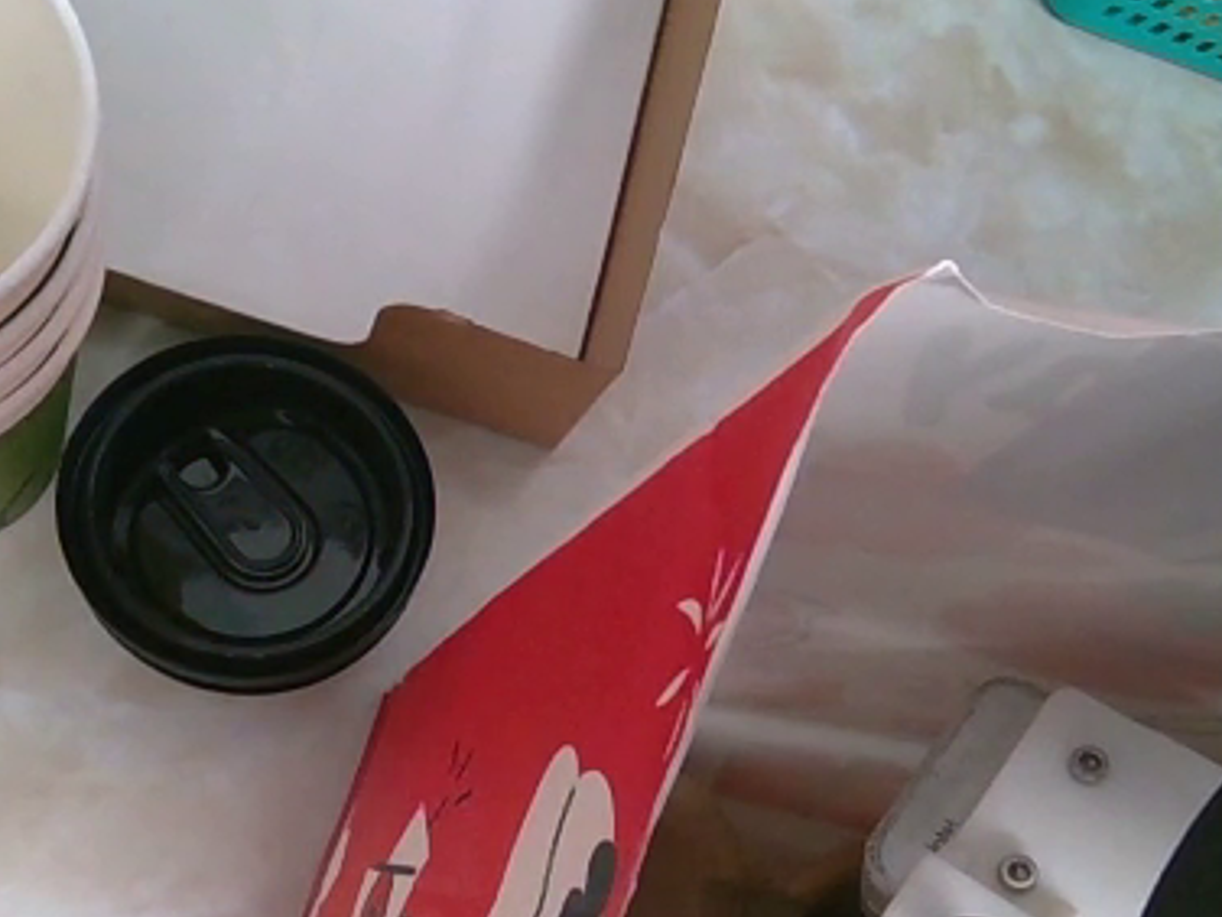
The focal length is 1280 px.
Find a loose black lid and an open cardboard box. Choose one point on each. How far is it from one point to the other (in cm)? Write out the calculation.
Loose black lid: pixel (245, 512), depth ~ 32.6 cm
Open cardboard box: pixel (671, 157), depth ~ 35.4 cm
Difference across the image ~ 15.0 cm
Depth difference = 35.4 - 32.6 = 2.8 cm
Total distance = sqrt(difference across the image**2 + depth difference**2) = sqrt(15.0**2 + 2.8**2) = 15.3 cm
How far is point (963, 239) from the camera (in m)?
0.443
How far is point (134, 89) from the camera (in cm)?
34.8
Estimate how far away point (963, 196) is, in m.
0.448
